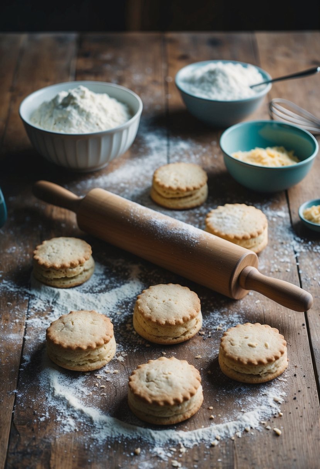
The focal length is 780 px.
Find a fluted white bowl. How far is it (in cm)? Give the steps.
Location: (83, 142)
Edges: (26, 131), (137, 127)
Span in the image = √((137 - 26)² + (131 - 127)²) = 111 px
True span ≈ 14.6 cm
Distance = focal length · true span / span in the image = 780 · 14.6 / 111 = 102.6 cm
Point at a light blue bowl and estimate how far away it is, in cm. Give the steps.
Location: (264, 140)
Edges: (221, 149), (315, 157)
Span in the image = √((315 - 221)² + (157 - 149)²) = 94 px
True span ≈ 12.5 cm
Distance = focal length · true span / span in the image = 780 · 12.5 / 94 = 103.7 cm
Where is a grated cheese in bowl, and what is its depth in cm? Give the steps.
Location: (267, 156)
Edges: (231, 155), (298, 159)
Span in the image = √((298 - 231)² + (159 - 155)²) = 67 px
True span ≈ 8.8 cm
Distance = focal length · true span / span in the image = 780 · 8.8 / 67 = 102.4 cm
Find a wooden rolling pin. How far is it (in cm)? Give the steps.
Location: (172, 244)
Edges: (35, 184), (311, 304)
Span in the image = √((311 - 35)² + (304 - 184)²) = 301 px
True span ≈ 34.5 cm
Distance = focal length · true span / span in the image = 780 · 34.5 / 301 = 89.4 cm
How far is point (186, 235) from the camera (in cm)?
89.4
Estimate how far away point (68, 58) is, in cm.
133.4
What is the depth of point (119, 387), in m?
0.798
